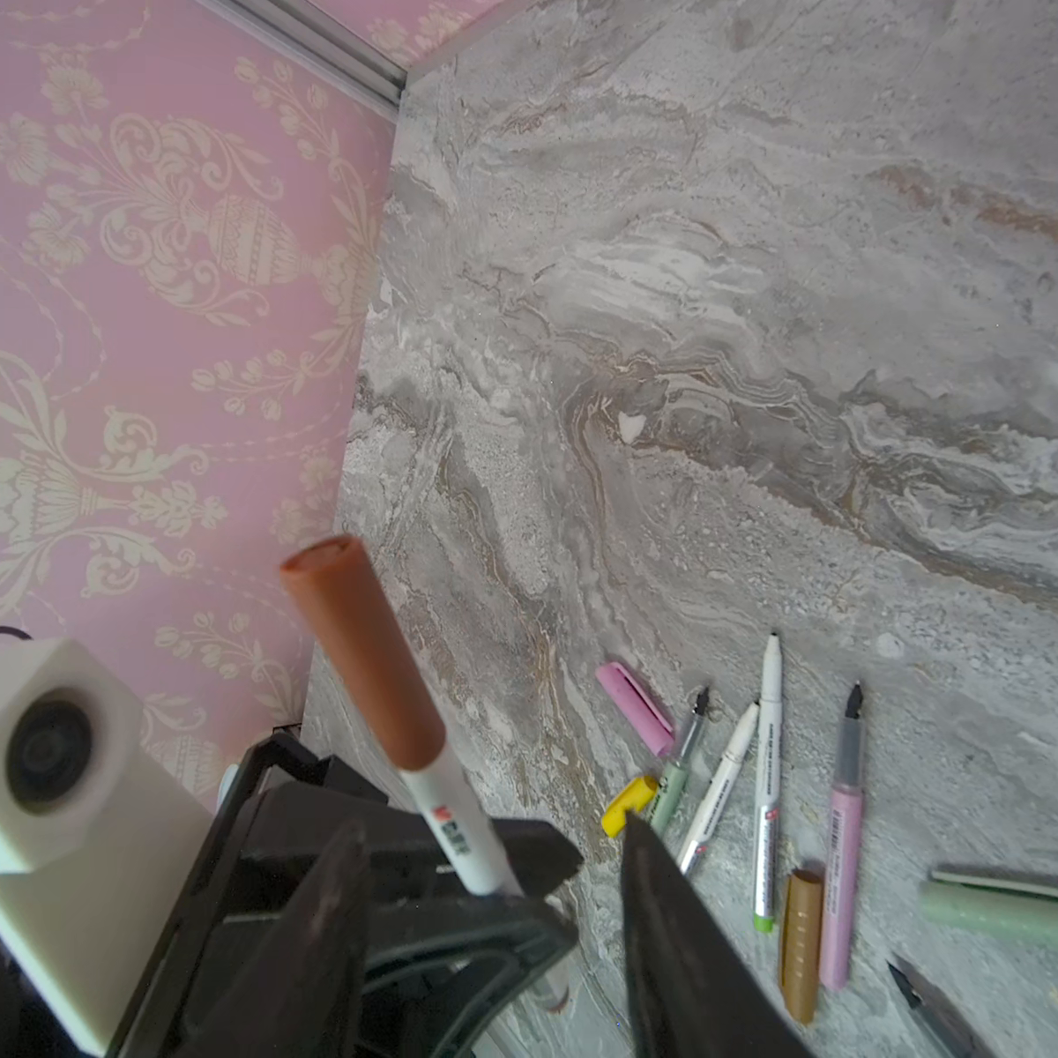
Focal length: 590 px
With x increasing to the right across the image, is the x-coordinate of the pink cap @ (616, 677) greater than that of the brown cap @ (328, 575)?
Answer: yes
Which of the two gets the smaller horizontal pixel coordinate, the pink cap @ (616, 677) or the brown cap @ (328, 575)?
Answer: the brown cap
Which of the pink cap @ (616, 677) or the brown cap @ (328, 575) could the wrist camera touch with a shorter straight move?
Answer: the brown cap
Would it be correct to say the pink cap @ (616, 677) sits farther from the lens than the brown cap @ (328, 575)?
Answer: yes
